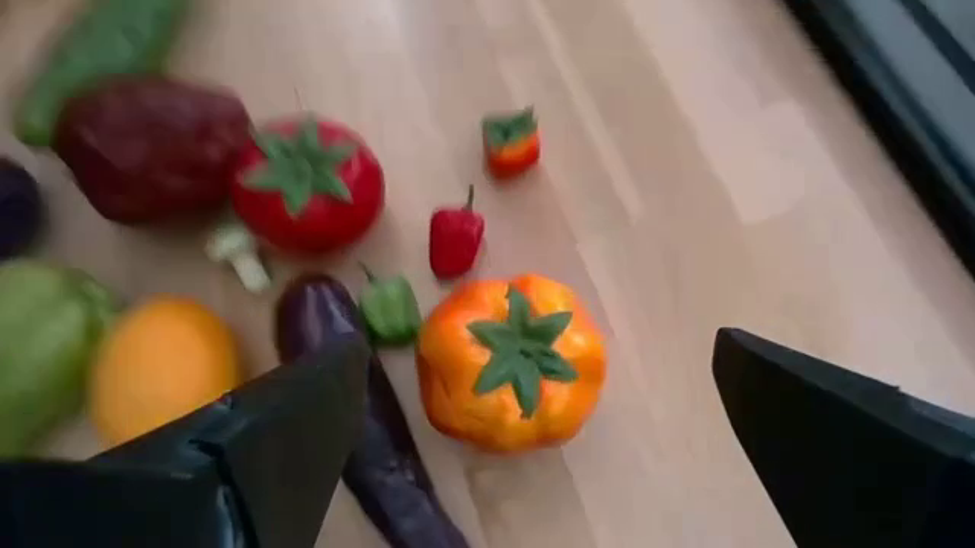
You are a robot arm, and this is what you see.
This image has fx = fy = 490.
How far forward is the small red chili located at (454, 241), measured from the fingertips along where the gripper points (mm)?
142 millimetres
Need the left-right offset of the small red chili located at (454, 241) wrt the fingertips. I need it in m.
0.025 metres to the left
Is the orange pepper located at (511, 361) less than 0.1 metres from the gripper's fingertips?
yep
